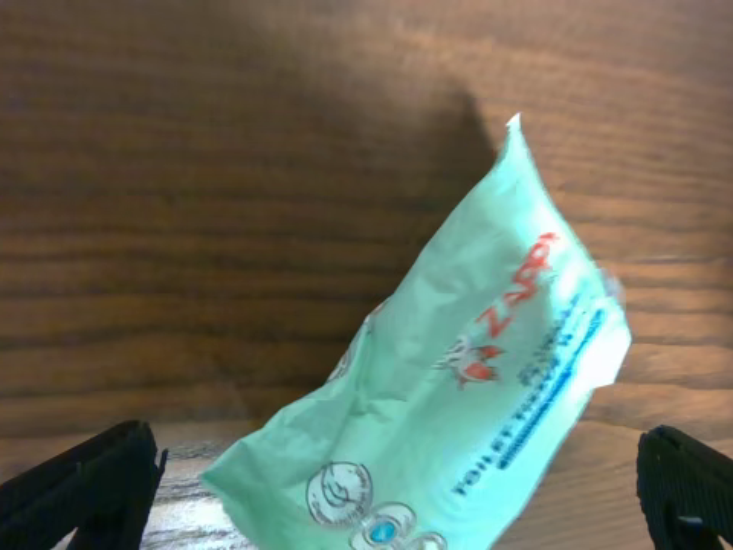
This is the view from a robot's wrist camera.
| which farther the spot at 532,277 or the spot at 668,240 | The spot at 668,240. |
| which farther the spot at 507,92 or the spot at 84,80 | The spot at 507,92. |
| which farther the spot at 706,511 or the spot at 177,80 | The spot at 177,80. |
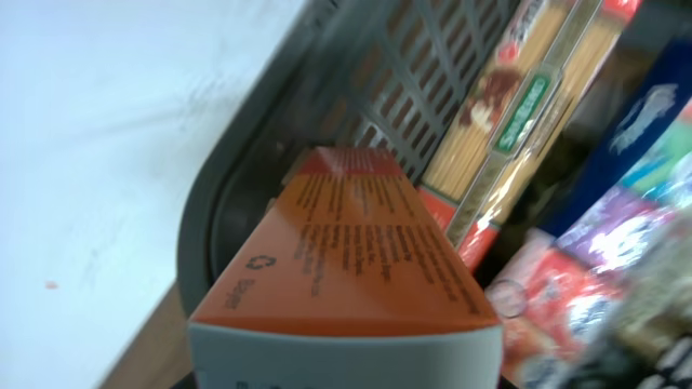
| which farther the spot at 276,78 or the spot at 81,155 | The spot at 81,155. |
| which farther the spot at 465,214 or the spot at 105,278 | The spot at 105,278. |
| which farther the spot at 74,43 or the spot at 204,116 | The spot at 204,116. |
